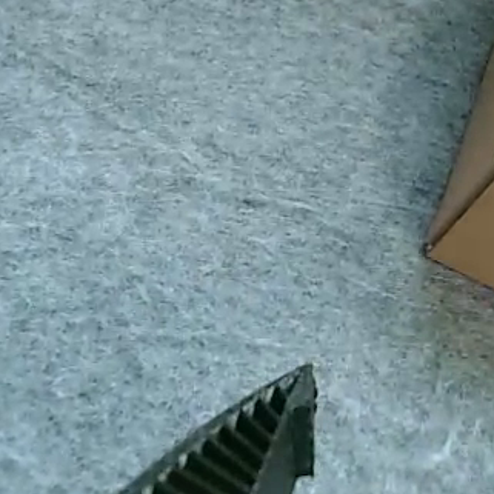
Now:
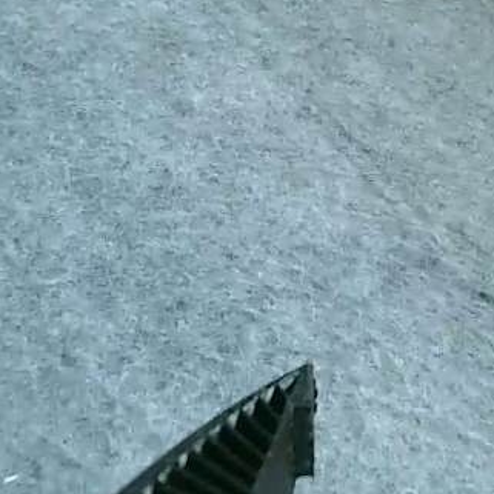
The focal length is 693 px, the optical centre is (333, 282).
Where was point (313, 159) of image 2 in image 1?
[30, 107]
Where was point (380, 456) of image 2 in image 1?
[167, 388]
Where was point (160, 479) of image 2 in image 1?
on the gripper
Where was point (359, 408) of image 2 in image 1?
[133, 348]
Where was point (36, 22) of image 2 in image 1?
out of view
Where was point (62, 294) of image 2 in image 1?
out of view
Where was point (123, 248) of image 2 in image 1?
out of view
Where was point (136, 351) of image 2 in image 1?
out of view
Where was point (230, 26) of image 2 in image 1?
out of view
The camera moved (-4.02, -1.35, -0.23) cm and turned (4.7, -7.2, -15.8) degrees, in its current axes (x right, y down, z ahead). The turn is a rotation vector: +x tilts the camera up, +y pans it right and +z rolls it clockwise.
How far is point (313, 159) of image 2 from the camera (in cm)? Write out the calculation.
Same point in image 1: (30, 107)
Lens distortion: small
With the camera's turn undone = (30, 107) rotated by (-4.7, 7.2, 15.8) degrees = (180, 112)
Shift in x = 180 − 313 = -133 px
Pixels from centre = 180 − 333 = -153 px
Depth = (focal length × move right − pixels from centre × move ahead) ÷ shift = (693 × (-4.02) − (-153) × (-0.23)) ÷ (-133) = (-2785.86 − 35.19) ÷ (-133) = -2821.05 ÷ (-133) = 21.2 cm
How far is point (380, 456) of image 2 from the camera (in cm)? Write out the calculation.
Same point in image 1: (167, 388)
Lens distortion: small
With the camera's turn undone = (167, 388) rotated by (-4.7, 7.2, 15.8) degrees = (224, 406)
Shift in x = 224 − 380 = -156 px
Pixels from centre = 224 − 333 = -109 px
Depth = (focal length × move right − pixels from centre × move ahead) ÷ shift = (693 × (-4.02) − (-109) × (-0.23)) ÷ (-156) = (-2785.86 − 25.07) ÷ (-156) = -2810.93 ÷ (-156) = 18.0 cm
